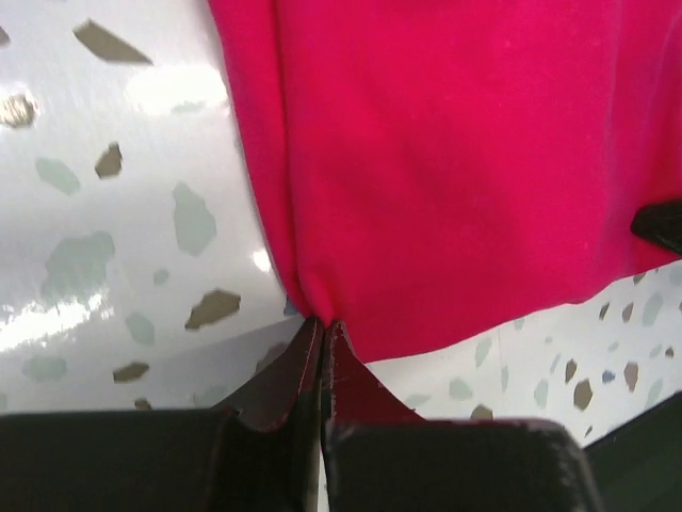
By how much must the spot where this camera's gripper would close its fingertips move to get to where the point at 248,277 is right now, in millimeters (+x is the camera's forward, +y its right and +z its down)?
(-9, -25, -18)

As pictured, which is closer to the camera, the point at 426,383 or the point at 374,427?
the point at 374,427

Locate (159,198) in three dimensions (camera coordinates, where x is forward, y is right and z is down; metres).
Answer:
(0.124, -0.057, -0.018)

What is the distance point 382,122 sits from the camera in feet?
0.444

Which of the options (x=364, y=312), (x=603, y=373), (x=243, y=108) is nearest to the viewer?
(x=243, y=108)

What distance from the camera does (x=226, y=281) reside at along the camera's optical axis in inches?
5.38

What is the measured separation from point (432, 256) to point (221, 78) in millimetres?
91

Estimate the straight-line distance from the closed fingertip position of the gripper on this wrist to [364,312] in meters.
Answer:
0.015

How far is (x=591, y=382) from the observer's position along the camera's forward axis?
0.226m

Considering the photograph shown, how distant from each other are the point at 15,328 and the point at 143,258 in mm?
38

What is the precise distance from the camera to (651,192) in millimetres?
200

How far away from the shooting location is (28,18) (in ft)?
0.343

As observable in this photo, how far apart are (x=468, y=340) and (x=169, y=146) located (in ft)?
0.463

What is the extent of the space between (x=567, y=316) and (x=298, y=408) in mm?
179

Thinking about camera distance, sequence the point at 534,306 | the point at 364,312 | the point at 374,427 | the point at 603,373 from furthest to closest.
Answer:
1. the point at 603,373
2. the point at 534,306
3. the point at 364,312
4. the point at 374,427

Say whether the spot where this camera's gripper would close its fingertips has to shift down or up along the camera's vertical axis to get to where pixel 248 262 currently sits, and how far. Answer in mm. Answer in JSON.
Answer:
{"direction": "up", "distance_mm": 23}

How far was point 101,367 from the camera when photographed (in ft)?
0.414

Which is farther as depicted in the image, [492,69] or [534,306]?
[534,306]

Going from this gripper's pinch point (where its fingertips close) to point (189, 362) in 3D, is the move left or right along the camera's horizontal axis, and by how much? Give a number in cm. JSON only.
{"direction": "left", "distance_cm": 4.4}

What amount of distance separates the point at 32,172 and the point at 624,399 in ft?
0.985

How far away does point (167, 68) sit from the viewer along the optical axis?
0.119 meters

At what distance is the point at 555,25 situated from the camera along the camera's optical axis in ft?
0.490

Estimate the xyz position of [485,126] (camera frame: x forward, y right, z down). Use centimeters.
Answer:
(14.5, 4.8, -4.7)

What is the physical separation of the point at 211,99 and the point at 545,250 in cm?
13.1

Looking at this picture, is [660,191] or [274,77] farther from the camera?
[660,191]

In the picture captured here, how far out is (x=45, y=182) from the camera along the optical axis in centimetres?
11.2

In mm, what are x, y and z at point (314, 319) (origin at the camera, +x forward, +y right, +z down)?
(139, -11, 20)
